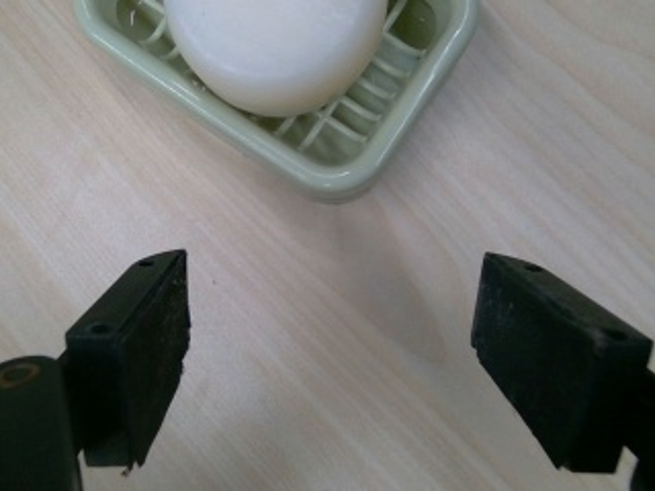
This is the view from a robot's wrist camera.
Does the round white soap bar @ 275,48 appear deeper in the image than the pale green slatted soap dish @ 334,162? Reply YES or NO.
NO

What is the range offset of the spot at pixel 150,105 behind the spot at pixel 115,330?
105 millimeters

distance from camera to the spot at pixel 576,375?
74 millimeters

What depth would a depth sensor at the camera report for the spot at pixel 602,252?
174 millimeters

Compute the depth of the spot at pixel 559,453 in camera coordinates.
77 millimeters

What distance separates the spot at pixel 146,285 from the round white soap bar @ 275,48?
75 millimeters

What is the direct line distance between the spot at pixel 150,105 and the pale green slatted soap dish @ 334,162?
79 millimeters

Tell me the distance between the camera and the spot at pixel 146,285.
80 millimeters

